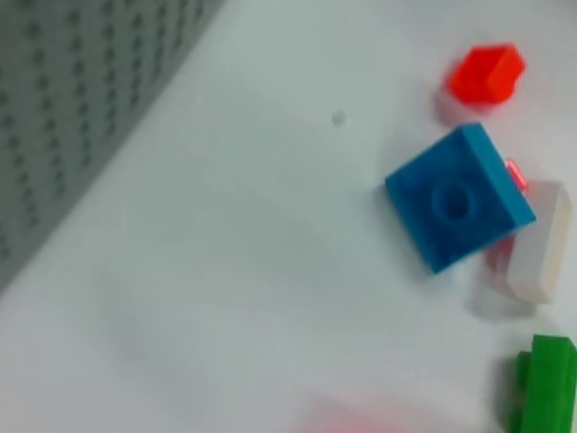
Q: Range to the point at (142, 127)? Use centimeters.
A: Somewhere near 29.4 centimetres.
Q: Please determine how far apart the point at (142, 127) and the point at (460, 59) are. Use centimeters.
A: The distance is about 10.3 centimetres.
Q: Report the depth value at the point at (377, 414). Use centimeters.
A: Looks like 27.8 centimetres.
Q: The point at (451, 36) is how far from the camera? Use centimeters.
A: I'd say 31.9 centimetres.
Q: What's the depth to the point at (564, 282)? Use centimeters.
A: I'd estimate 29.9 centimetres.
Q: Let me know the depth of the point at (460, 59). Use centimeters.
A: It's about 31.7 centimetres away.
Q: dist the point at (564, 282) to the point at (451, 36)? Use centimeters.
A: My estimate is 8.4 centimetres.
